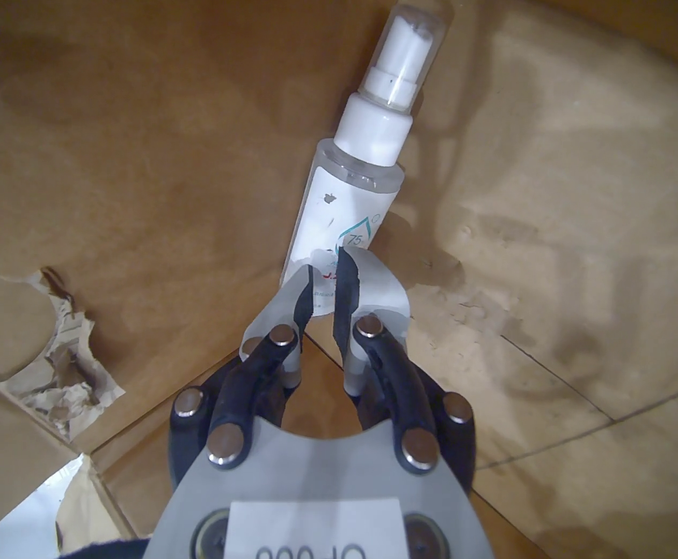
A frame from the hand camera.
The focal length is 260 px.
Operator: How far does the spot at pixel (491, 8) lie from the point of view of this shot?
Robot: About 3.1 in.
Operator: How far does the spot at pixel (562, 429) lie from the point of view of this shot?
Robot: About 4.8 in.
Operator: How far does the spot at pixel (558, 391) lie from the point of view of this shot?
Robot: About 4.7 in.
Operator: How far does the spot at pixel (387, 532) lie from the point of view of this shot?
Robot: About 2.0 in.
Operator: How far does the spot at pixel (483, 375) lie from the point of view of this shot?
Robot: About 5.4 in.
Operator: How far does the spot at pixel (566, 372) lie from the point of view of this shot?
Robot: About 4.4 in.
